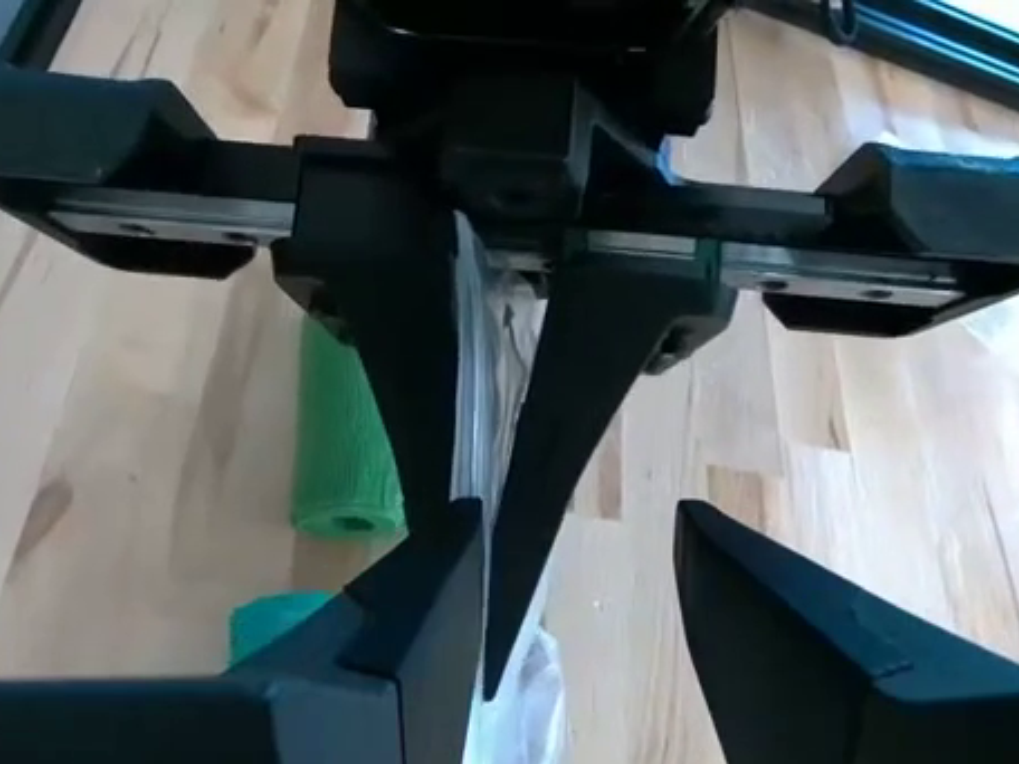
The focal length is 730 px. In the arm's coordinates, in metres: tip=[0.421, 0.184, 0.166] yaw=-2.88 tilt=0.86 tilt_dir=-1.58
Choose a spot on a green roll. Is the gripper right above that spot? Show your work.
Green roll: at (347, 472)
Where the gripper would land: (401, 661)
Offset right in the picture ~ -0.027 m
Offset up in the picture ~ 0.056 m
Picture right, in the arm's axes = (cos(yaw), sin(yaw)) = (cos(-2.88), sin(-2.88)) = (-0.966, -0.259)
Picture up, in the arm's axes = (-sin(yaw), cos(yaw)) = (0.259, -0.966)
Move = offset right * picture right + offset up * picture up = -0.027 * (-0.966, -0.259) + 0.056 * (0.259, -0.966) = (0.041, -0.047) m
Goal = tip + move = (0.421, 0.184) + (0.041, -0.047) = (0.462, 0.137) m
Length of the move = sqrt(0.041**2 + (-0.047)**2) = 0.062 m
Lined up (within 0.02 m)? 0.062 >= 0.02, so no
